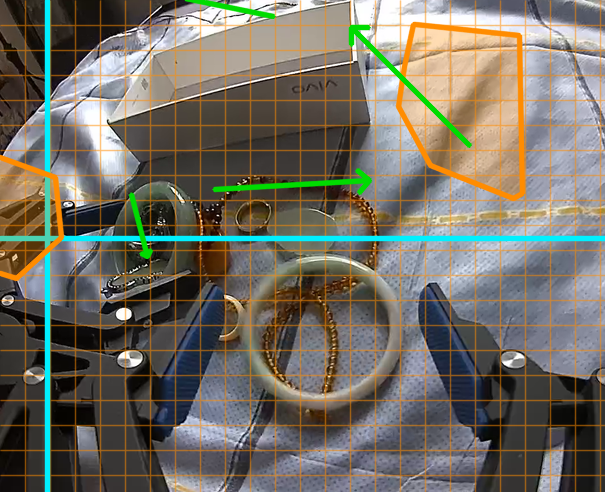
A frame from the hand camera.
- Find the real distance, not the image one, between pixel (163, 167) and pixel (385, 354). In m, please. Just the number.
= 0.203
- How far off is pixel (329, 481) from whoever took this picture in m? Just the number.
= 0.117
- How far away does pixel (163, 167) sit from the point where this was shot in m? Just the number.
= 0.245
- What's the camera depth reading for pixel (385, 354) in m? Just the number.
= 0.138
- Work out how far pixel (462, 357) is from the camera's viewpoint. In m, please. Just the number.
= 0.079
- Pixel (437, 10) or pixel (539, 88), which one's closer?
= pixel (539, 88)
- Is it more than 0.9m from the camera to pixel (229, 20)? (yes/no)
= No.
